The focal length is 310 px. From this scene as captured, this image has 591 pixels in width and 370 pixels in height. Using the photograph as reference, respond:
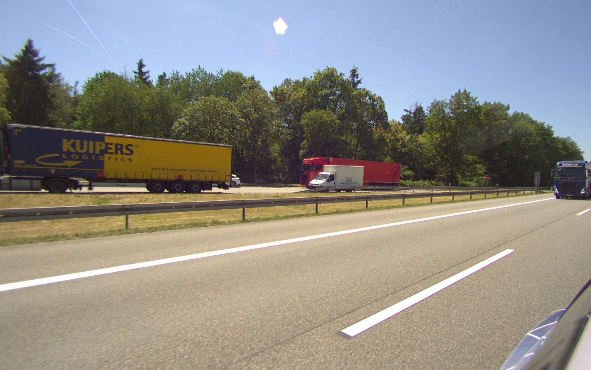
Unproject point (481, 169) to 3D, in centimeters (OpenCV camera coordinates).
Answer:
(4644, -279, 7462)

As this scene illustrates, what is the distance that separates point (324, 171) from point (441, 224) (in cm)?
2181

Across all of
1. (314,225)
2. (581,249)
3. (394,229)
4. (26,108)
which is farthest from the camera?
(26,108)

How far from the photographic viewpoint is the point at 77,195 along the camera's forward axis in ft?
56.9

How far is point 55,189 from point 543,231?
24285mm

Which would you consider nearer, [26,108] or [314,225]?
[314,225]

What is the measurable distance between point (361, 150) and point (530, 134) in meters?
47.5

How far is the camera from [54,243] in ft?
22.8

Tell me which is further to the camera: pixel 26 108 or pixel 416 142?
pixel 416 142

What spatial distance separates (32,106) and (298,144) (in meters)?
50.8

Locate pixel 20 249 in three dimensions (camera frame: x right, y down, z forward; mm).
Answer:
(-5639, 1355, 6348)

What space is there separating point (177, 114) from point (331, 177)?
89.4 ft

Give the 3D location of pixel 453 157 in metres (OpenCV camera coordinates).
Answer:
(38.62, -5.48, 72.64)

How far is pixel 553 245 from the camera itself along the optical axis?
7151 millimetres

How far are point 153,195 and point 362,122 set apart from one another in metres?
46.1

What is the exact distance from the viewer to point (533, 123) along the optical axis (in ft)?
256

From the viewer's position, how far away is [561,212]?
14.9m

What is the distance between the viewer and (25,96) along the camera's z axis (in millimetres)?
58536

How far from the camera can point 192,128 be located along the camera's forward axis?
3686cm

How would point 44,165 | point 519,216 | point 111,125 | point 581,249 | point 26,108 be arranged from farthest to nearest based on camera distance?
point 26,108, point 111,125, point 44,165, point 519,216, point 581,249

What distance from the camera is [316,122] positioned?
46.7 metres

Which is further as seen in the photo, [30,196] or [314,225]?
[30,196]

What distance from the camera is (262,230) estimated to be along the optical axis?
8980 millimetres
